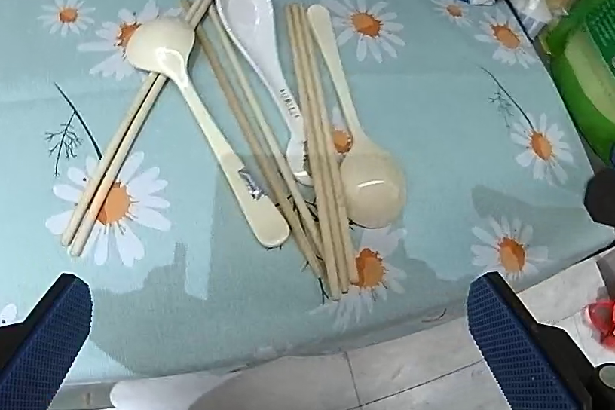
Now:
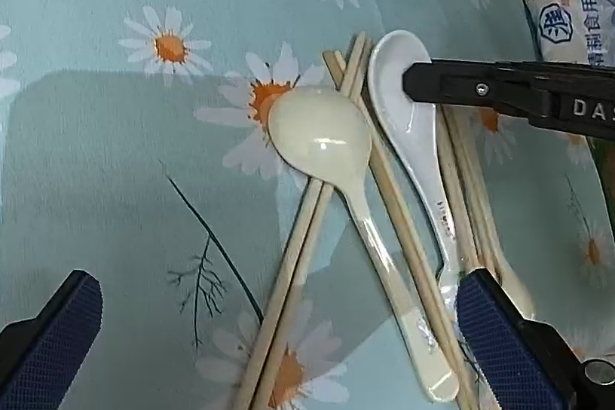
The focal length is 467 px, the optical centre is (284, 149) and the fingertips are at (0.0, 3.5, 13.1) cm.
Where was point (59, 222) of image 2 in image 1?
out of view
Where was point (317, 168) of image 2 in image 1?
[153, 66]
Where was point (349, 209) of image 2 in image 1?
[179, 90]
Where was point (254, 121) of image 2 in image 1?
[118, 47]
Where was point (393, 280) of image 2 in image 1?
[216, 139]
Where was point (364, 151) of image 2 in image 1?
[187, 50]
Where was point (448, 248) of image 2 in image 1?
[293, 123]
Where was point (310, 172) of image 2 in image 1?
[148, 69]
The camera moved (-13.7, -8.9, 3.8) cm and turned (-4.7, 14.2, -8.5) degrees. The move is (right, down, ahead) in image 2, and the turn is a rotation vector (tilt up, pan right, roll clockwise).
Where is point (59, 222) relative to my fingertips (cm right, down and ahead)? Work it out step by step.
Match in image 1: out of view, so can't triangulate
Depth ≈ 13.5 cm
Right of the camera ≈ -7.2 cm
Down from the camera ≈ 2.3 cm
From the fingertips = (right, down, depth) − fingertips = (-7.2, 2.3, 13.5) − (0.0, 3.5, 13.1) = (-7.2, -1.2, 0.4) cm
Would the fingertips close on that exact spot? no
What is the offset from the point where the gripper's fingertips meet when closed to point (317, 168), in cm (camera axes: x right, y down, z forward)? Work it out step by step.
Match in image 1: (153, 66)
Lens distortion: small
With the camera's turn undone = (153, 66) rotated by (4.7, -14.2, 8.5) degrees = (31, -16)
Shift in x = 31 − 317 = -286 px
Pixels from centre = 31 − 284 = -253 px
Depth = (focal length × move right − pixels from centre × move ahead) / shift = (467 × (-13.7) − (-253) × 3.8) / (-286) = (-6397.9 − (-961.4)) / (-286) = -5436.5 / (-286) = 19.0 cm
Right of the camera = (x − centre x) × depth / focal length = (317 − 284) × 19.0 / 467 = 1.3 cm
Down from the camera = (y − centre y) × depth / focal length = (168 − 149) × 19.0 / 467 = 0.8 cm
From the fingertips = (right, down, depth) − fingertips = (1.3, 0.8, 19.0) − (0.0, 3.5, 13.1) = (1.3, -2.7, 5.9) cm
Would the fingertips close on that exact spot? no
